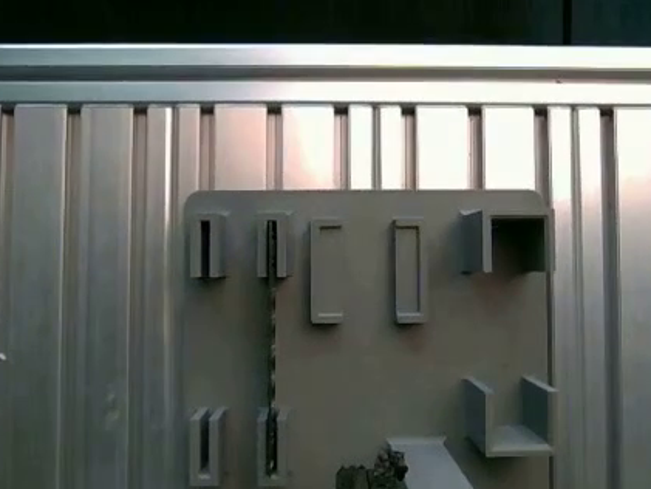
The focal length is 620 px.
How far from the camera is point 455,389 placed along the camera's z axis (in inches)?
13.84

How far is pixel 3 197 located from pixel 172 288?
115mm

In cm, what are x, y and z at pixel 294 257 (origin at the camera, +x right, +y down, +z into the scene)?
(-1.8, 0.7, 35.1)

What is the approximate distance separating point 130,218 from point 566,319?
0.262 metres

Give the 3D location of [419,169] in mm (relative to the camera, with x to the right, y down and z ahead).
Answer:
(56, -44, 361)

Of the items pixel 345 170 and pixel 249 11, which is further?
pixel 249 11

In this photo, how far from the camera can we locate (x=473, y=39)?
1.190 m

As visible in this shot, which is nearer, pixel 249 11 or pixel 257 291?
pixel 257 291

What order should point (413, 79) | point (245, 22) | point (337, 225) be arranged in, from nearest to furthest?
point (337, 225)
point (413, 79)
point (245, 22)

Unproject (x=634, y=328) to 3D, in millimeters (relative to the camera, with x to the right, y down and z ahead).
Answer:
(182, 49, 360)

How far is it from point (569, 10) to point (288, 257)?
1.056 meters

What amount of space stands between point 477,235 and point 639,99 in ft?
0.460

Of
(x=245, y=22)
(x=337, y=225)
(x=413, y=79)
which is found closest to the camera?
(x=337, y=225)

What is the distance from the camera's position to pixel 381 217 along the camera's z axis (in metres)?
0.353

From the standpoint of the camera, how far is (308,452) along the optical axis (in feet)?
1.147

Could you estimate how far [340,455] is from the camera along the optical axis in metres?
0.350

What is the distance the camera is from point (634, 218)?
1.189 ft

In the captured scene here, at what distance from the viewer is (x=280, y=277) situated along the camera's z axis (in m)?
0.347

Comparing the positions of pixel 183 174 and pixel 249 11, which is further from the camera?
pixel 249 11

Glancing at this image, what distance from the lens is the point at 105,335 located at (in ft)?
1.167

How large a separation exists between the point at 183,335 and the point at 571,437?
0.233m

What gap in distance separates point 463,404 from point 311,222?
0.443ft

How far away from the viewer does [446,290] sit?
0.353 m
